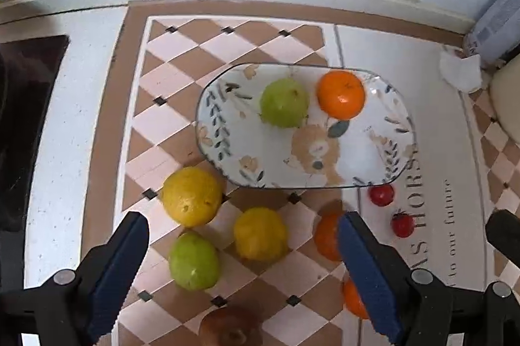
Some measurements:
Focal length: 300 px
<question>If both sat the same distance from one lamp, which of the patterned plate at column 371, row 148 or the lemon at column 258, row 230 would cast the larger shadow?
(a) the lemon
(b) the patterned plate</question>
<answer>(b) the patterned plate</answer>
<question>If you moved each item into the custom-cut foam slot meant for the other, which would refuse to go in, the lemon or the patterned plate at column 371, row 148?
(a) the lemon
(b) the patterned plate</question>
<answer>(b) the patterned plate</answer>
